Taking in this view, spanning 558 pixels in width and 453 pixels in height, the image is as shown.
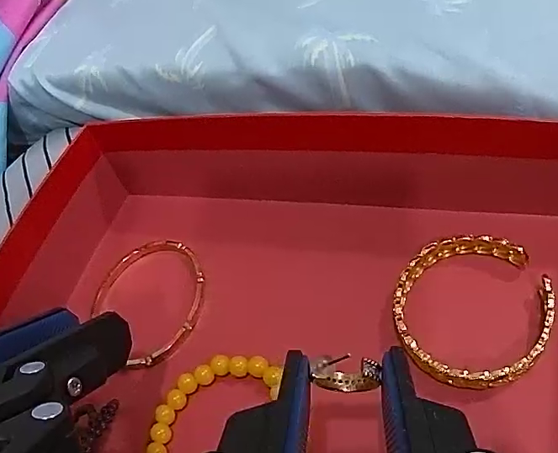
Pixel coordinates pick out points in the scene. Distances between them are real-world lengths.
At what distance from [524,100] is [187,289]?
6.39 inches

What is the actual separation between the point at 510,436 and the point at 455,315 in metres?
0.048

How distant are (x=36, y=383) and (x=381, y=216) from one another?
147 millimetres

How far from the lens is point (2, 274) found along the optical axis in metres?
0.196

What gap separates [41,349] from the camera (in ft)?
0.408

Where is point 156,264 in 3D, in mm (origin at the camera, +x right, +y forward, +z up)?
(-55, 230, -17)

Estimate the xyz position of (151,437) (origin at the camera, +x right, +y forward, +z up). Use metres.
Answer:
(-0.046, 0.170, -0.073)

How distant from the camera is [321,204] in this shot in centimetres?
22.3

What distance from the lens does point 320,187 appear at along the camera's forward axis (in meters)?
0.216

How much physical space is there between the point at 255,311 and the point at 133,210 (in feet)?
0.316

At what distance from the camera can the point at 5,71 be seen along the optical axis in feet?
1.167

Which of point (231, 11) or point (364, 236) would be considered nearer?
point (364, 236)

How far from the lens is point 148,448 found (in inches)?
6.58

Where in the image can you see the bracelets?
[470, 314]

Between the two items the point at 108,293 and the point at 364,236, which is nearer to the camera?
the point at 364,236

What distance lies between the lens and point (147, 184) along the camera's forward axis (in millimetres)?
254

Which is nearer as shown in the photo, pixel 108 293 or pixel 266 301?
pixel 266 301

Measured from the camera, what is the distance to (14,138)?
388 millimetres
